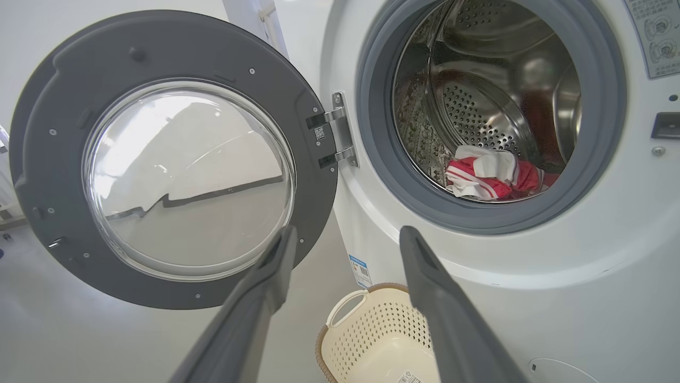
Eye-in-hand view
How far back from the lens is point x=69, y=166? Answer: approx. 298 millimetres
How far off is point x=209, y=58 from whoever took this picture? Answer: approx. 330 millimetres
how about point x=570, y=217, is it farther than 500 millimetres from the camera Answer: no
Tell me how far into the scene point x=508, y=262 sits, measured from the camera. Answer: approx. 339 millimetres
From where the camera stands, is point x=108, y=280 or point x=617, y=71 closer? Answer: point x=617, y=71
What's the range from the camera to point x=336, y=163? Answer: approx. 462 millimetres
